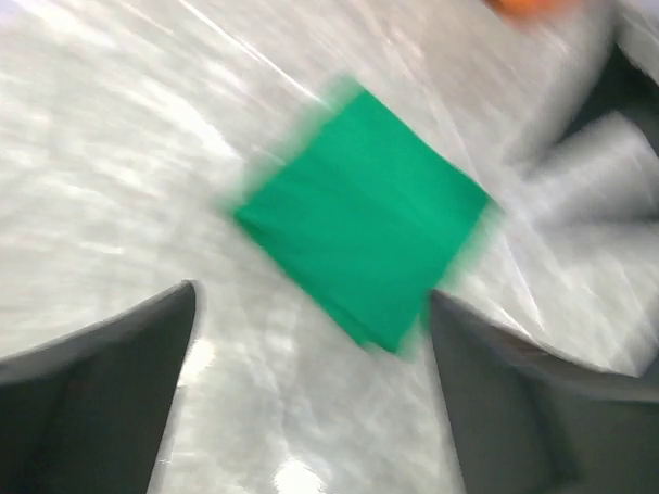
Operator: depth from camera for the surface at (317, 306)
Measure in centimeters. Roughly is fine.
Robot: Approximately 40 cm.
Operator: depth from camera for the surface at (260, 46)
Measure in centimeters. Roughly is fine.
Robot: Approximately 47 cm.
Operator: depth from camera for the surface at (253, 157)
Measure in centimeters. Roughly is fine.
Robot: Approximately 43 cm.
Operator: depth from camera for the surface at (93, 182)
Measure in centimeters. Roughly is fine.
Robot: Approximately 39 cm.
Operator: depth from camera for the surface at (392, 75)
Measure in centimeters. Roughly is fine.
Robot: Approximately 49 cm.
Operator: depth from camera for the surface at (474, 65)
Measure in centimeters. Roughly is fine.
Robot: Approximately 53 cm.
